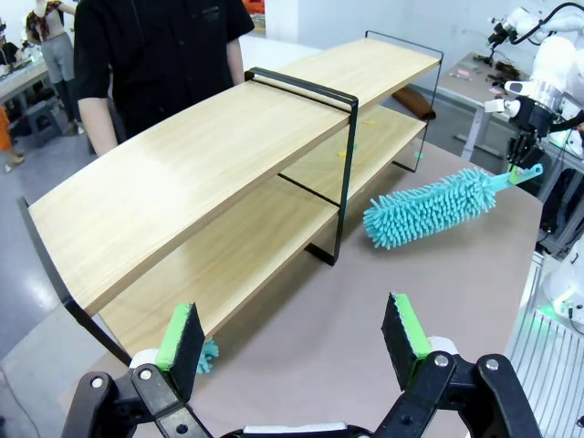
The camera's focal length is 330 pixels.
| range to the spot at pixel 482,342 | 537 millimetres. |
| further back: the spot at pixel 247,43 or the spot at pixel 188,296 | The spot at pixel 247,43. |
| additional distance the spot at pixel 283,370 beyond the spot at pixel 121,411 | 441 millimetres. |
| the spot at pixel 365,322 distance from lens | 585 millimetres. |
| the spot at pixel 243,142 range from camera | 377 millimetres. |
